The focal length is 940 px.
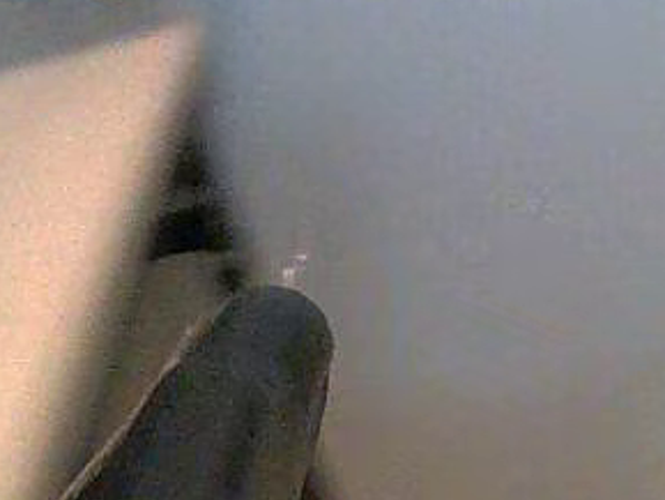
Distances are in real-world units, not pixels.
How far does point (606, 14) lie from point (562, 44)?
0.101 ft

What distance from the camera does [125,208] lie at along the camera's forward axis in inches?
14.37

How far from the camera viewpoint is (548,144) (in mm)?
601

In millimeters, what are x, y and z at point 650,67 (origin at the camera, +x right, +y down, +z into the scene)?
(197, -113, 566)

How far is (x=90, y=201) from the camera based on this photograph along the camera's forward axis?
35.2cm

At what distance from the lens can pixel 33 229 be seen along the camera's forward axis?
0.339 m

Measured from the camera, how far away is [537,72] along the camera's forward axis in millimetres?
571

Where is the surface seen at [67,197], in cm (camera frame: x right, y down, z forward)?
(-9.6, -1.9, 35.4)

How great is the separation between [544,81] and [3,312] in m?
0.380

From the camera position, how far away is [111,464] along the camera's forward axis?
0.231 ft

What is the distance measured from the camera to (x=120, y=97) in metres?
0.419

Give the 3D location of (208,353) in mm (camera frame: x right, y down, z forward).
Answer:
(-11, 9, 83)

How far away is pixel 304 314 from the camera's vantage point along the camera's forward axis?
97mm

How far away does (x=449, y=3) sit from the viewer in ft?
1.790
